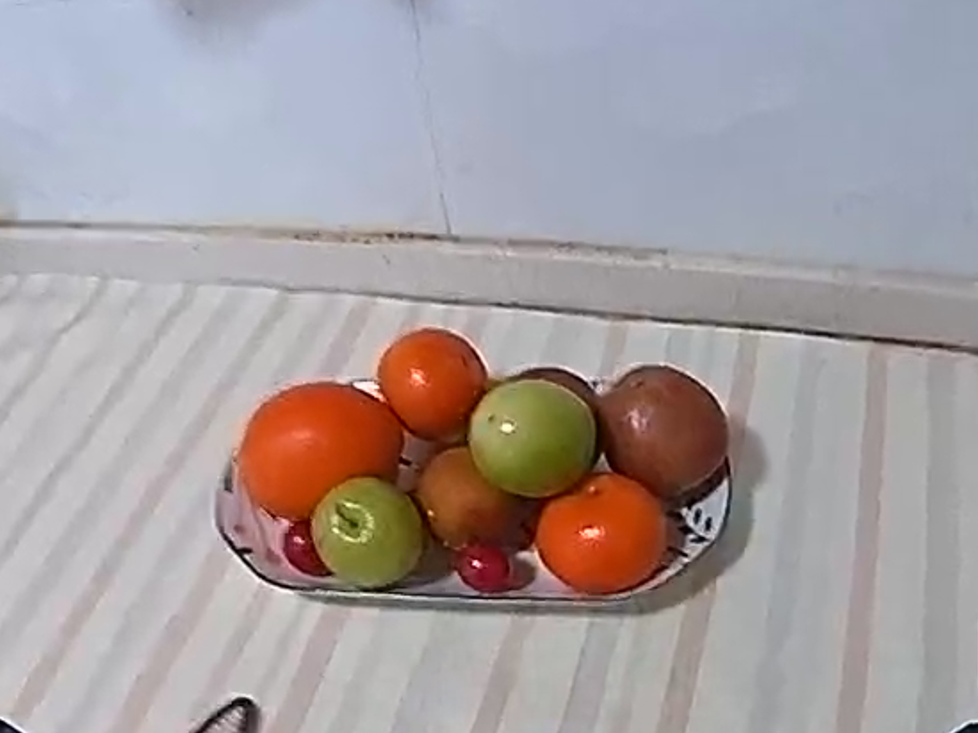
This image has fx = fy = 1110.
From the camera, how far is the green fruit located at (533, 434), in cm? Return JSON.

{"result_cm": 50.9}

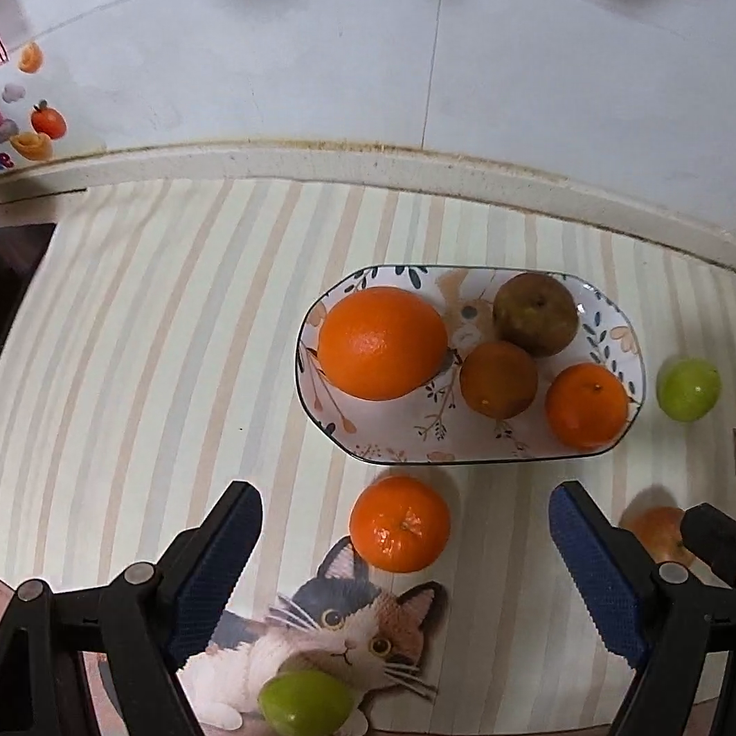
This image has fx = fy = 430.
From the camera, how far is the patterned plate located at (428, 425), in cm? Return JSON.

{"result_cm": 30.9}

